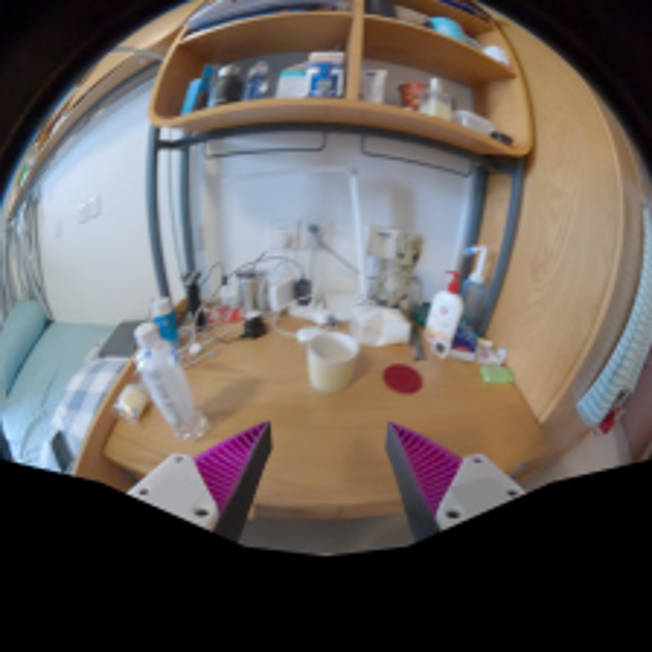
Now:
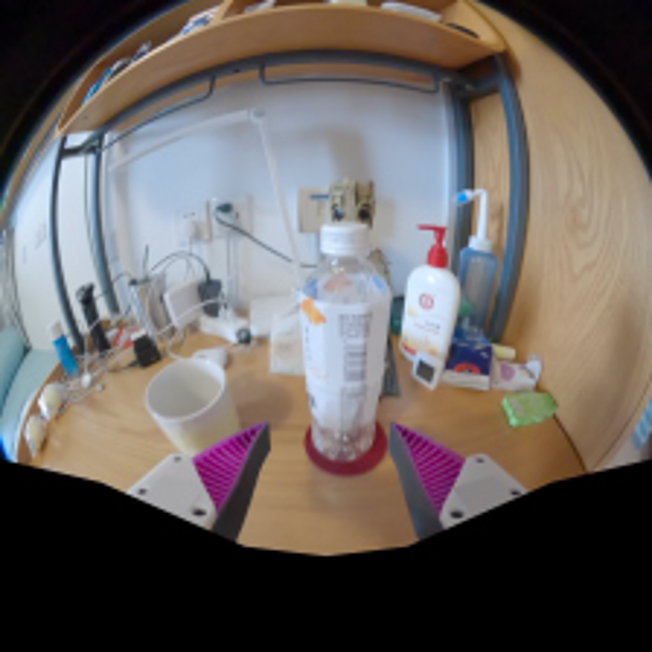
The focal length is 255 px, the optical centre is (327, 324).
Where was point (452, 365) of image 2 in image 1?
[454, 346]
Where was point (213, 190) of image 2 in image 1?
[304, 213]
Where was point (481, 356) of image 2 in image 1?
[471, 343]
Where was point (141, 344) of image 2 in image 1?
[254, 322]
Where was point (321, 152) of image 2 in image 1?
[384, 200]
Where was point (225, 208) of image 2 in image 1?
[313, 229]
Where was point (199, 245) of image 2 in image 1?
[288, 251]
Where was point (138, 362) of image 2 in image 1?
[249, 335]
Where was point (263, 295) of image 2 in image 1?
[330, 292]
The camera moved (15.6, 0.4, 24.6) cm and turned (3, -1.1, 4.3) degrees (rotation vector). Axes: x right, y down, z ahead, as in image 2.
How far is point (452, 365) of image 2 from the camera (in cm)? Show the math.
Same point in image 1: (454, 346)
Lens distortion: too large to triangulate
Depth ≈ 31.8 cm
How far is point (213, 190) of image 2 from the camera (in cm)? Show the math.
Same point in image 1: (304, 213)
Lens distortion: too large to triangulate
Depth ≈ 41.9 cm
